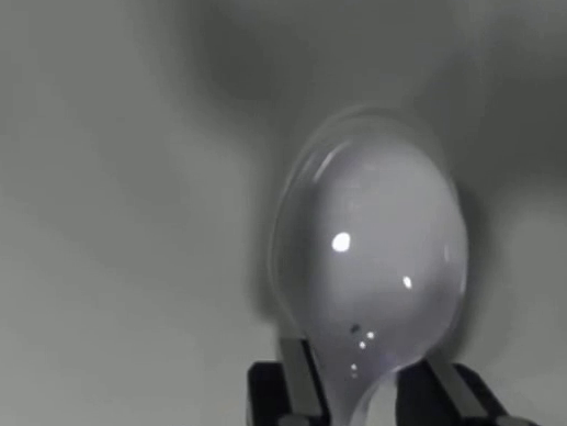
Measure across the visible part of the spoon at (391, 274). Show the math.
Real size ≈ 4.1 cm
Endpoints: (289, 317), (466, 244)
Size in the image = √((466 − 289)² + (317 − 244)²) = 191 px
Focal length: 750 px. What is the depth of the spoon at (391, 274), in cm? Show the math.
Distance from the camera = focal length × real size ÷ size in the image = 750 × 4.1 ÷ 191 = 16.1 cm
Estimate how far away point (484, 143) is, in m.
0.151
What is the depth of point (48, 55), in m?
0.158
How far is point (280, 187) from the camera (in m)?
0.161
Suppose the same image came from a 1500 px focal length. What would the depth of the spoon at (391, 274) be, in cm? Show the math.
Distance from the camera = focal length × real size ÷ size in the image = 1500 × 4.1 ÷ 191 = 32.2 cm
